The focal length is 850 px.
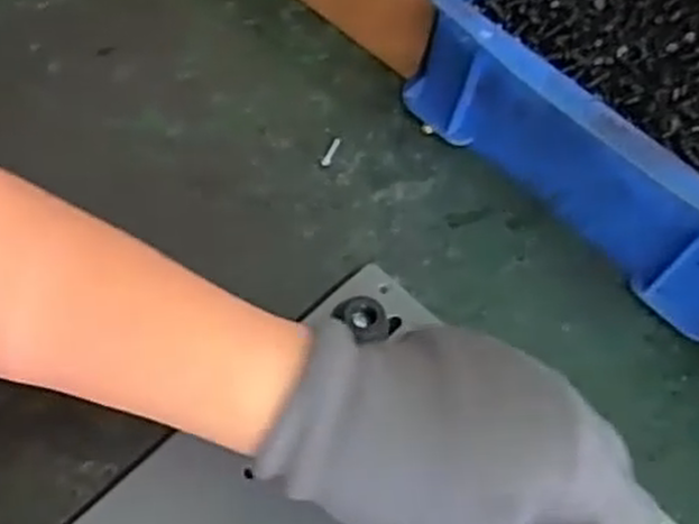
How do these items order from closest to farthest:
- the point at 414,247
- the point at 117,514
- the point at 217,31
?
the point at 117,514 → the point at 414,247 → the point at 217,31

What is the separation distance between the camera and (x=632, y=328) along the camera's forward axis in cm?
43.3

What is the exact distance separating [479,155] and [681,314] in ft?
0.40

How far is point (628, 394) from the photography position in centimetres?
41.8

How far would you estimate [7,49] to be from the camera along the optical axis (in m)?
0.46

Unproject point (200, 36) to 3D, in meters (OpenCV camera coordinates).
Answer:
(-0.088, -0.129, 0.486)

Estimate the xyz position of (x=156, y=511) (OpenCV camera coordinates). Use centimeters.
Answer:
(-8.1, 10.4, 34.3)

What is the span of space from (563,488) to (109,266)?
0.16 metres

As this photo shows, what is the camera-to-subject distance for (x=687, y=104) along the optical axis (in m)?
0.46

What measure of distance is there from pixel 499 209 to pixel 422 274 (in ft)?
0.18

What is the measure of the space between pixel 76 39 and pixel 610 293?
1.033ft

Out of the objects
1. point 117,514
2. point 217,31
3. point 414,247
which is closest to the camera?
point 117,514

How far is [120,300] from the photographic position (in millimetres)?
275

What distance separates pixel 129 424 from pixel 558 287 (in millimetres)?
217

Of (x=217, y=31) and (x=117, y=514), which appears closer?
(x=117, y=514)

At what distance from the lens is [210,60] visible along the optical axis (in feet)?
1.57

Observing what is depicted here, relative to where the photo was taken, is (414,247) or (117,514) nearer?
(117,514)

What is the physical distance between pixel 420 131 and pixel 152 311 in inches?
9.36

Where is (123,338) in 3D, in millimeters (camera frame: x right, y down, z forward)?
(-74, 25, 270)

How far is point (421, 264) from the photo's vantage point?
1.425ft

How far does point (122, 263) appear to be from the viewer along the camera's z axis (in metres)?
0.29

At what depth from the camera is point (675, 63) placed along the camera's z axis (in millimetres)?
466
